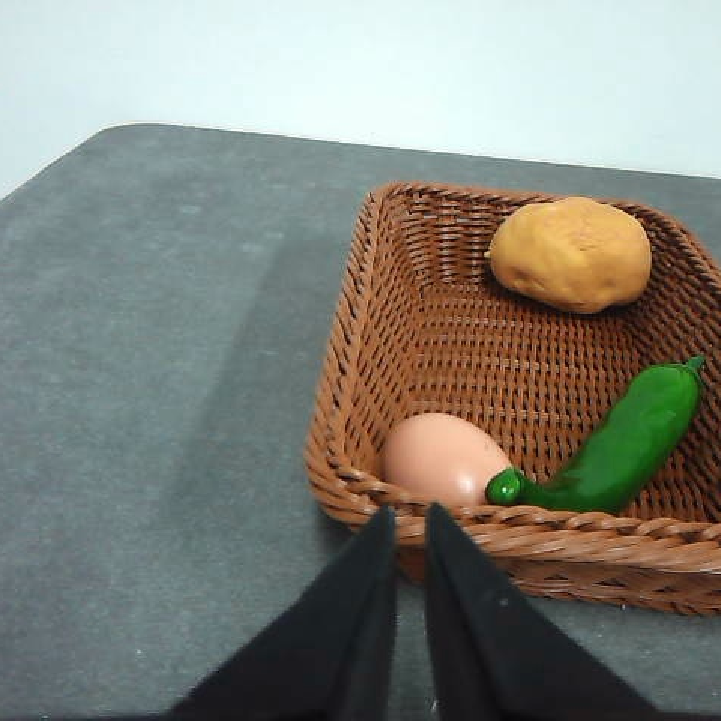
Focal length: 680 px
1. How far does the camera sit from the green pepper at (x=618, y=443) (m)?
around 0.278 m
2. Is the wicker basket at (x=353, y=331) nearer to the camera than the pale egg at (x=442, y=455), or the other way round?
the pale egg
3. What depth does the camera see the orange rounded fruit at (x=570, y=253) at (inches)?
around 14.9 in
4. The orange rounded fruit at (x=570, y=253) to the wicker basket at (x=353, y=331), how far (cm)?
around 15.5 cm
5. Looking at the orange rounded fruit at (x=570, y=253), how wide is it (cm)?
around 6.5 cm
